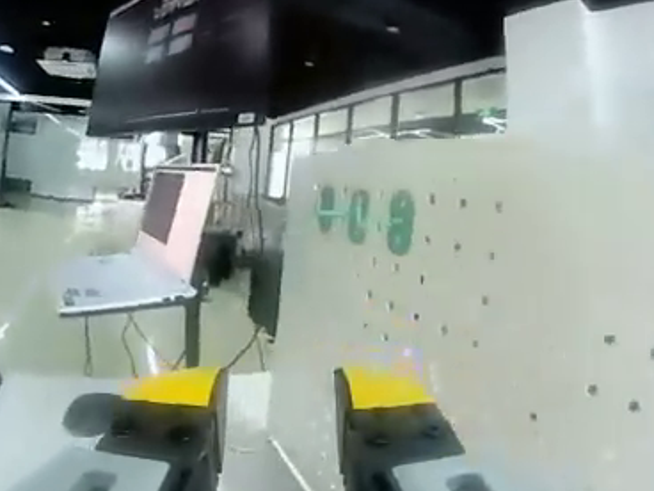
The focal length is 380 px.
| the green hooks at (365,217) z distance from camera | 29.3 centimetres |
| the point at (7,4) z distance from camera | 197.1 centimetres |
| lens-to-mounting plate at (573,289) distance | 14.8 centimetres |
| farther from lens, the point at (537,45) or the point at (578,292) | the point at (537,45) |
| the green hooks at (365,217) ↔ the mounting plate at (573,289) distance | 17.4 centimetres |
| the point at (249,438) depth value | 44.6 centimetres |
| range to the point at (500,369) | 18.2 centimetres |
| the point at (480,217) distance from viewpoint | 19.8 centimetres |
